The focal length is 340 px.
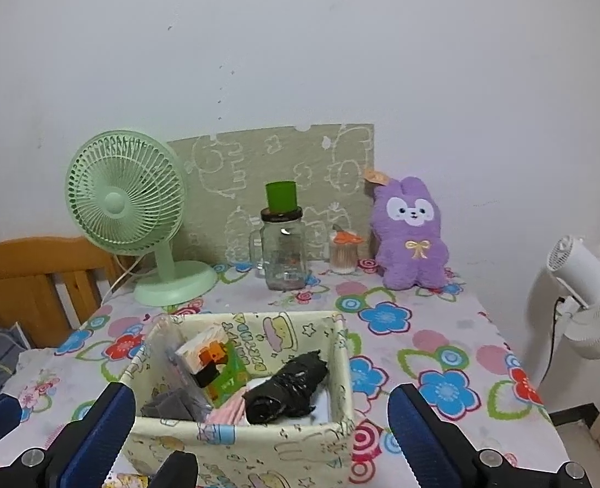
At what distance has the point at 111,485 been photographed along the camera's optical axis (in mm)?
204

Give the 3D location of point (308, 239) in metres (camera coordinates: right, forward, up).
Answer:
(0.018, 0.713, 0.011)

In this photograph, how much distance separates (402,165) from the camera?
65.3 cm

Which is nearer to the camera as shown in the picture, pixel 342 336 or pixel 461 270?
pixel 342 336

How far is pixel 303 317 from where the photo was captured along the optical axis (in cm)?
33.5

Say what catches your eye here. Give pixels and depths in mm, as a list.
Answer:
- flowered tabletop [444,357]: 393 mm
- fabric bin [242,453]: 206 mm

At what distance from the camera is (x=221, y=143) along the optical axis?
0.653 m

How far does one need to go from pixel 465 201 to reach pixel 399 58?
0.324m

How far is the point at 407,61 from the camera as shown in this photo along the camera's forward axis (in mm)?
579

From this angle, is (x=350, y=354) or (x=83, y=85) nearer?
(x=350, y=354)

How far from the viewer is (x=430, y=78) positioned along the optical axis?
58.8 cm

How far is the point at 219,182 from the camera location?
2.231 feet

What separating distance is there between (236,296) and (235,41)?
500mm

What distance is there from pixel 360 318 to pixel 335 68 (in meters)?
0.464

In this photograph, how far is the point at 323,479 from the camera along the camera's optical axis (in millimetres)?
218

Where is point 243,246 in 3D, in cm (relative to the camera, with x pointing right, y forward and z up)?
(-12.2, 72.5, -0.4)

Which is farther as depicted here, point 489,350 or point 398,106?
point 398,106

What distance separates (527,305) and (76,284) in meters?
1.190
